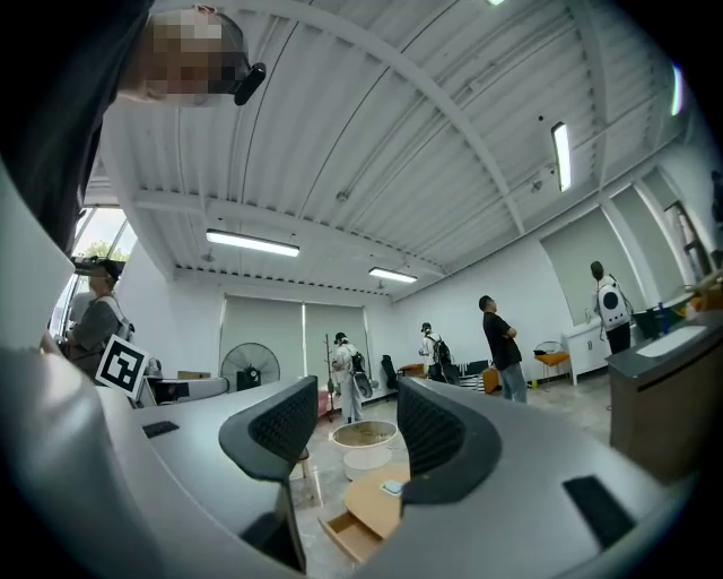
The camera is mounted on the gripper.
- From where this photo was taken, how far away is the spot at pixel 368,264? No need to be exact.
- Looks like 329cm.
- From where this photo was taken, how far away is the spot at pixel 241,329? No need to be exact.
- Looks like 299cm.
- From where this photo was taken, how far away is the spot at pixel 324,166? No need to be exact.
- Looks like 142cm.
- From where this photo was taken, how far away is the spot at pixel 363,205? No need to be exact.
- Looks like 194cm.
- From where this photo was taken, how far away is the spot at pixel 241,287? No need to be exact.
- Looks like 313cm.
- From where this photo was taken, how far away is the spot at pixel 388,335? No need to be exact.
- Looks like 464cm.
